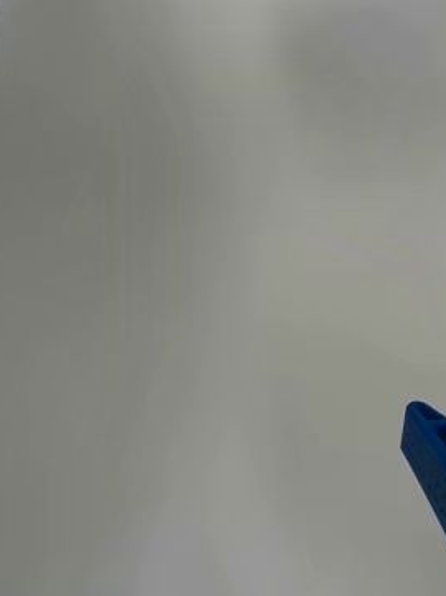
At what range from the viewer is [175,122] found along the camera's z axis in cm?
46.8

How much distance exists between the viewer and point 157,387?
1.255 ft

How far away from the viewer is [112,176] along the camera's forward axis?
0.441 metres

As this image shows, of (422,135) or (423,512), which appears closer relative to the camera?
(423,512)

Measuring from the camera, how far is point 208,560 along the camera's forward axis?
0.350m

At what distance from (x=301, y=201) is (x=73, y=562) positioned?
0.264 metres

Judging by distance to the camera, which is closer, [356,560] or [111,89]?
[356,560]

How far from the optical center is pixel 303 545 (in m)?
0.360

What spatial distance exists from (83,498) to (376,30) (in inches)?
16.56

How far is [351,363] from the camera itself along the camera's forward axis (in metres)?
0.403

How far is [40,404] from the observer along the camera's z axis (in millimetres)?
371

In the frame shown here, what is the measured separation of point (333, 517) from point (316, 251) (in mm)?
163

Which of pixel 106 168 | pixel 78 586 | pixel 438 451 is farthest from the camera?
pixel 106 168

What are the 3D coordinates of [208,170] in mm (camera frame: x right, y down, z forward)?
(-11, -90, 453)

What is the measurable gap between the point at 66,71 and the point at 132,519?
326mm

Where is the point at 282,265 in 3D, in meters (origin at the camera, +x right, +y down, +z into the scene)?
(0.038, -0.021, 0.424)

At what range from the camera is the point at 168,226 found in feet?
1.409

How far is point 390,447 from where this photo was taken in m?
0.386

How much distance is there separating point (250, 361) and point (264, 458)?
0.056 m

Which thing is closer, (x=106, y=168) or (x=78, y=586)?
(x=78, y=586)

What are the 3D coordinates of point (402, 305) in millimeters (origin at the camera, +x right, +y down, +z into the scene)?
(113, 4, 423)

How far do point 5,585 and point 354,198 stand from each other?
12.53 inches

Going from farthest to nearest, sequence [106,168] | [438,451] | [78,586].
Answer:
[106,168] → [78,586] → [438,451]
